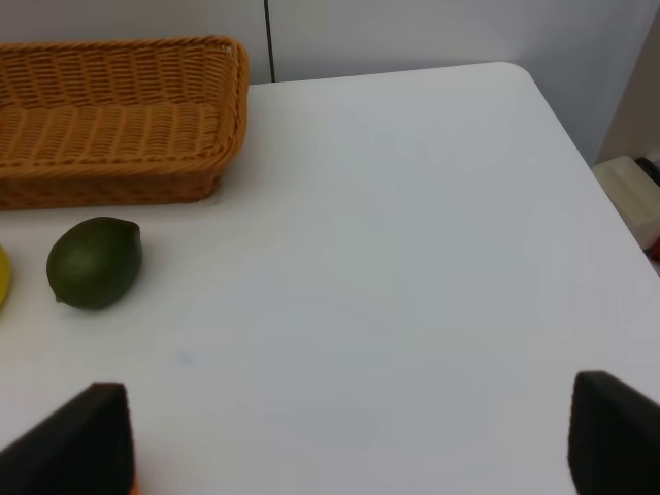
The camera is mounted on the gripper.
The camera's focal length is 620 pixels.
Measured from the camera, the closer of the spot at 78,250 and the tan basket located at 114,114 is the spot at 78,250.
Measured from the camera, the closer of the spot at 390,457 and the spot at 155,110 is the spot at 390,457.
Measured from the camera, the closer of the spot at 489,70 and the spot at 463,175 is the spot at 463,175.
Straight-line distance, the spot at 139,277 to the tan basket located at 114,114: 22.7 cm.
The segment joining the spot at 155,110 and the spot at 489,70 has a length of 36.1 cm.
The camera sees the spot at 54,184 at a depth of 50.9 cm.
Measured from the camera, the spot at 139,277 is 49.2 cm away.
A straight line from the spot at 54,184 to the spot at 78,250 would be 9.5 cm long.
